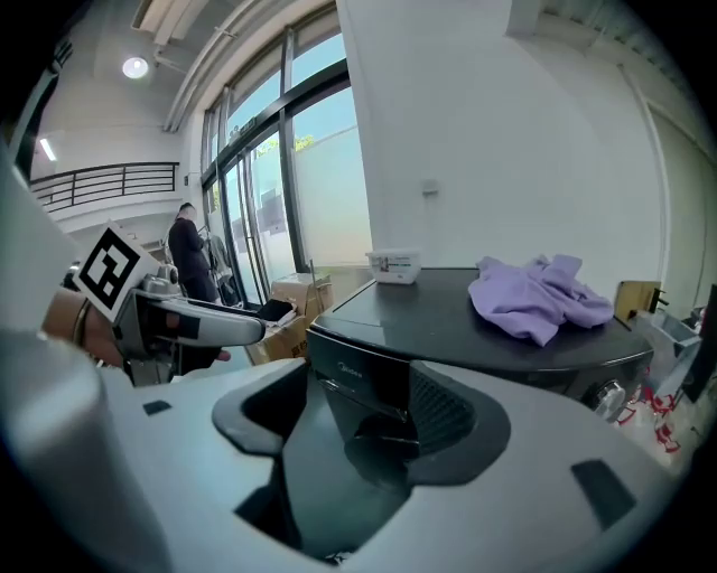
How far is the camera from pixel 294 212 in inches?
63.04

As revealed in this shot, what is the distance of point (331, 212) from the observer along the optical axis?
1445 mm

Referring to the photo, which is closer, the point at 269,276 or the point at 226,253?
the point at 269,276

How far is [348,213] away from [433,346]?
1.345 meters

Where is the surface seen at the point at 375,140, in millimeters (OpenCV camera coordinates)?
(108, -833, 836)

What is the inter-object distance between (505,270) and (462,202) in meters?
0.700

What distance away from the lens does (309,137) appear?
134.5 centimetres

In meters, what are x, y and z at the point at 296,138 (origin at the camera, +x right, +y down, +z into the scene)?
(-0.649, -1.495, 1.410)

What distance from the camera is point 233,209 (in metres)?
2.151

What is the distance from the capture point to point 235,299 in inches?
97.50

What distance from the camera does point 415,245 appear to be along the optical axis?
0.930 m

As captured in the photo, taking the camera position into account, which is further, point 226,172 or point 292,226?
point 226,172

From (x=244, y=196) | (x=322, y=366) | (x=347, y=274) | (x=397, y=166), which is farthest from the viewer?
(x=244, y=196)

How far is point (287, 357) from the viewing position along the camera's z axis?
101.6cm

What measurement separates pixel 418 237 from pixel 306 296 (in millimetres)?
847

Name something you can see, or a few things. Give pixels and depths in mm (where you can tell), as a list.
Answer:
- person (185, 260)
- brand logo (348, 370): 242 mm

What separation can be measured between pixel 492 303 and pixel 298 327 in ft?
3.673

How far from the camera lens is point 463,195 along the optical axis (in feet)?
2.436
